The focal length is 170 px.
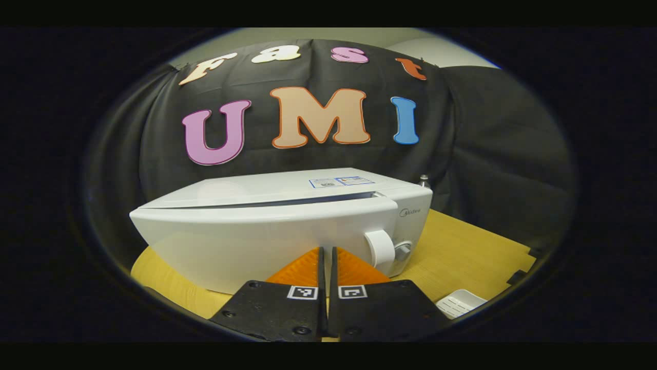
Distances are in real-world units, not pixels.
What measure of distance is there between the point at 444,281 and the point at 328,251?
0.292 meters

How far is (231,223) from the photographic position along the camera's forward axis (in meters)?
0.119

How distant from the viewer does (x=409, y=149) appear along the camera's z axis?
656 mm

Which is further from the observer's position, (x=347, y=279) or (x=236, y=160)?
(x=236, y=160)

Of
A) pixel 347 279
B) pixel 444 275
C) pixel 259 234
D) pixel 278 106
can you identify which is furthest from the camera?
pixel 278 106

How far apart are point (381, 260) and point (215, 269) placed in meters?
0.183

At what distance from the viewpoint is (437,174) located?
0.680m

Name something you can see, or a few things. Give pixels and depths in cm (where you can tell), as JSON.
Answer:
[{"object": "white handle", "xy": [379, 248], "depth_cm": 13.9}, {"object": "white ridged dish", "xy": [459, 303]}, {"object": "white microwave", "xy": [359, 192]}, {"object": "knob", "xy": [404, 251], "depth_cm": 18.9}, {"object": "wooden table", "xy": [462, 241], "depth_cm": 35.9}]

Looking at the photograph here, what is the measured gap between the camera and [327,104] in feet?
1.725

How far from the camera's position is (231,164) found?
496 mm

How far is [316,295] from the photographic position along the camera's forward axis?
6.4cm

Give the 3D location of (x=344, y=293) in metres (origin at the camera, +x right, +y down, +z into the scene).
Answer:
(0.008, 0.059, 0.065)

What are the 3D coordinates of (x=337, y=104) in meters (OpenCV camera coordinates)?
(0.032, -0.360, 0.537)

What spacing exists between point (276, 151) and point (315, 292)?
54.0 centimetres

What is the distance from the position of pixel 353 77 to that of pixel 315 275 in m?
0.739

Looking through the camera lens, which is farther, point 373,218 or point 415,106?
point 415,106

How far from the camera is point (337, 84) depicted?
20.40 inches

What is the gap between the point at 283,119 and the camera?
50.2 cm
